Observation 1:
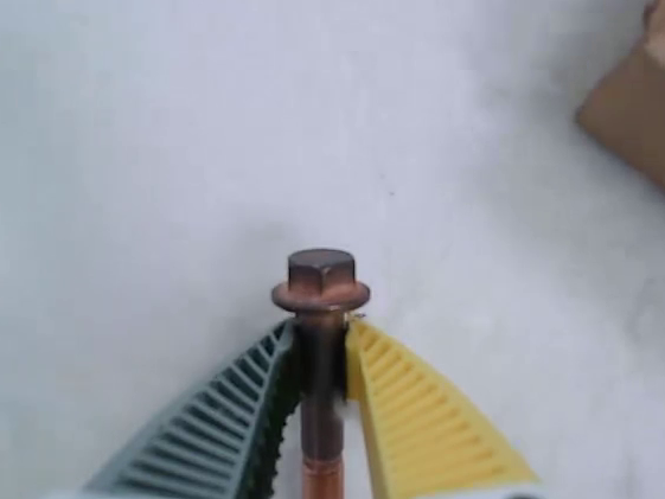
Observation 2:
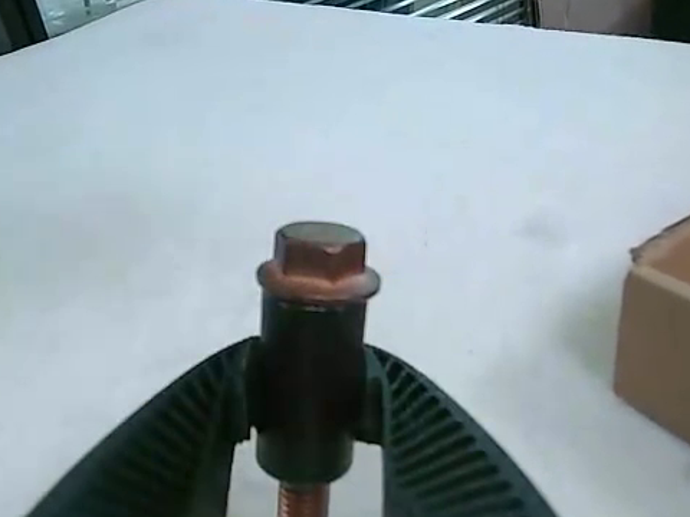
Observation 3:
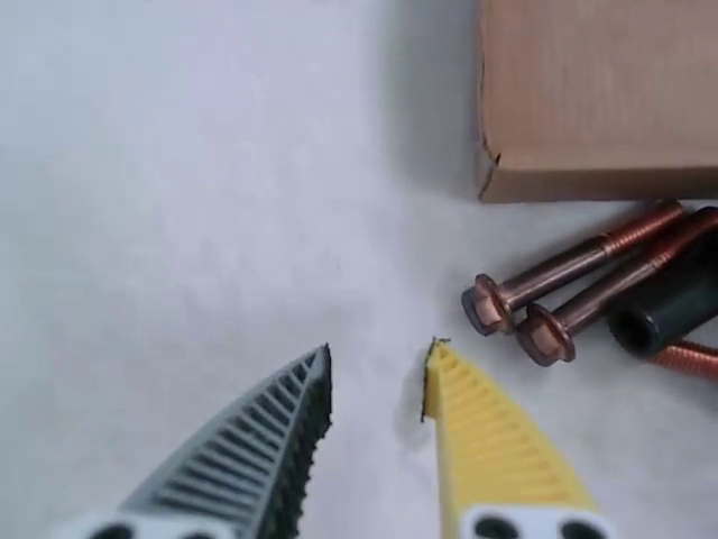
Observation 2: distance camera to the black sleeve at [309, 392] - 11 cm
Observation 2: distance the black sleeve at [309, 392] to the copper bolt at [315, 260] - 2 cm
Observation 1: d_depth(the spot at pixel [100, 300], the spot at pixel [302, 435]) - 2 cm
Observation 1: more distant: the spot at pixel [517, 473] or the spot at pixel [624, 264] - The spot at pixel [624, 264]
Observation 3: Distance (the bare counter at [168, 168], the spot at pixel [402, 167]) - 8 cm
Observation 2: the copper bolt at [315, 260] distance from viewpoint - 11 cm
